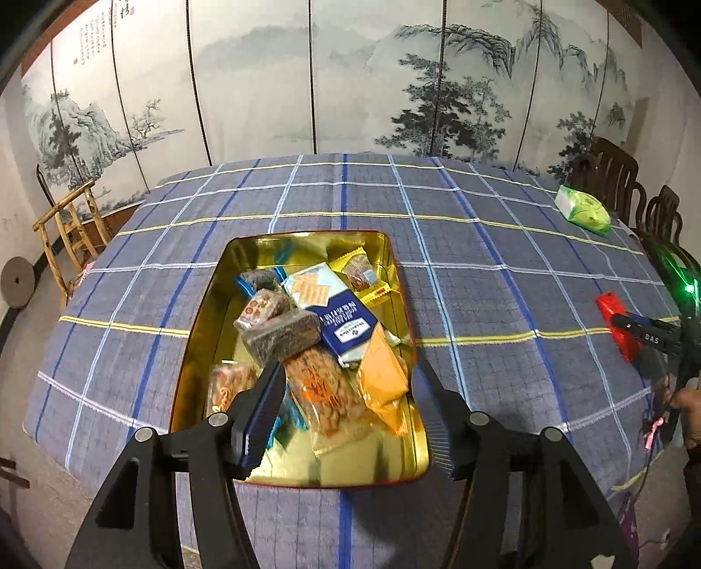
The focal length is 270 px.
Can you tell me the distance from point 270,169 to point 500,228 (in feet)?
1.553

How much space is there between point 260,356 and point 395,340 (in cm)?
11.4

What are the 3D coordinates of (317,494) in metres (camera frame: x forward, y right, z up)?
(0.161, -0.023, -0.146)

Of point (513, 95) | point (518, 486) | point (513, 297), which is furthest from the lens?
point (513, 95)

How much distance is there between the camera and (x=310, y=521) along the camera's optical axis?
0.146 m

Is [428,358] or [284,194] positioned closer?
[428,358]

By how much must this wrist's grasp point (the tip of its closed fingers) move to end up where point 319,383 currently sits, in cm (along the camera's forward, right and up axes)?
(6.7, -2.2, -3.0)

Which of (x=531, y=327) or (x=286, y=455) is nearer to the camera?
(x=286, y=455)

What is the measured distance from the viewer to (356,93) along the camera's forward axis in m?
0.829

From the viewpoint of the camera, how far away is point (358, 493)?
162mm

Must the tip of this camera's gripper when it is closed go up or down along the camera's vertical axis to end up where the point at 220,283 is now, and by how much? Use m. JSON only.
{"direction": "up", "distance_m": 0.049}

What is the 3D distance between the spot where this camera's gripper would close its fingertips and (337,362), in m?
0.091

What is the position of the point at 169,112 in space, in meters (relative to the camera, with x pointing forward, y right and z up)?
(0.801, -0.811, 0.839)

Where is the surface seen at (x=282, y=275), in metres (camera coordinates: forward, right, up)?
(0.297, -0.074, 0.025)

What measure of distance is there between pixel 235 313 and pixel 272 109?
100.2 cm

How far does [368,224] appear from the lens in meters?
0.376

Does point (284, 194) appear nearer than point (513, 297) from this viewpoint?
No

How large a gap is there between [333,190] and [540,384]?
0.422 metres

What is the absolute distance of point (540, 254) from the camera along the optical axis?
0.345 meters

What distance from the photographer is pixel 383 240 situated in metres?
0.278

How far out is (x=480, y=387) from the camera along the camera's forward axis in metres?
0.216

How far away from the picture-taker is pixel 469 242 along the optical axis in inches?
13.94

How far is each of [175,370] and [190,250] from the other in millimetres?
197

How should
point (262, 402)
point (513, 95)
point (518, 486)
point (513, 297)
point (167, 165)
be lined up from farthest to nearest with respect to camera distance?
1. point (167, 165)
2. point (513, 95)
3. point (513, 297)
4. point (518, 486)
5. point (262, 402)

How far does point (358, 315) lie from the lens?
0.245 metres

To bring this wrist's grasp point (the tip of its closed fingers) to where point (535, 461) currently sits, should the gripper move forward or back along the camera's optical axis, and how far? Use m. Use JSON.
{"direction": "back", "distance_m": 0.076}

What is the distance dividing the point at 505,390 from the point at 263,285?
0.865 feet
